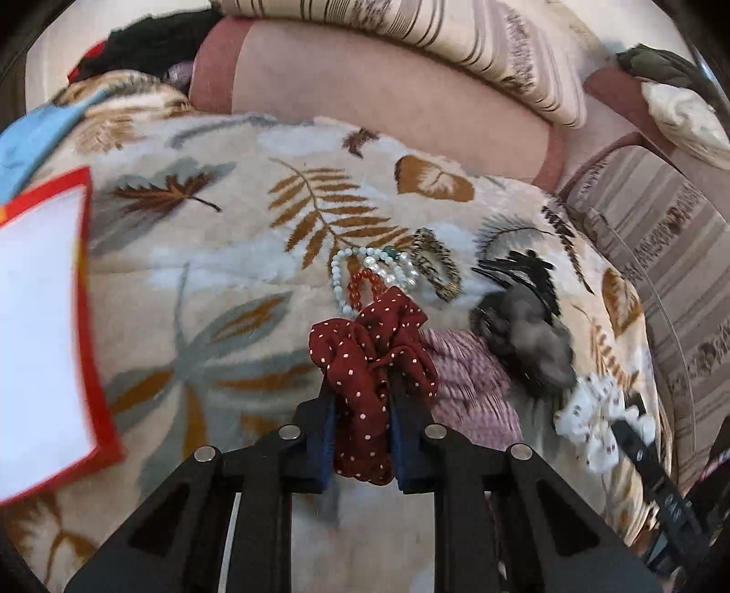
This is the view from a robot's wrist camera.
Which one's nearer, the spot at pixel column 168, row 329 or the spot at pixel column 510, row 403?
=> The spot at pixel column 168, row 329 is in front.
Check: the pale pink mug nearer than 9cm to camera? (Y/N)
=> I'd need a view that shows the pale pink mug, and this one doesn't.
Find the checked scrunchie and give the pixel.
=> column 466, row 374
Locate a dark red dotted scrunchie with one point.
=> column 372, row 354
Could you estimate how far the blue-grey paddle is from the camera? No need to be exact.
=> I can't tell, because I don't see any blue-grey paddle.
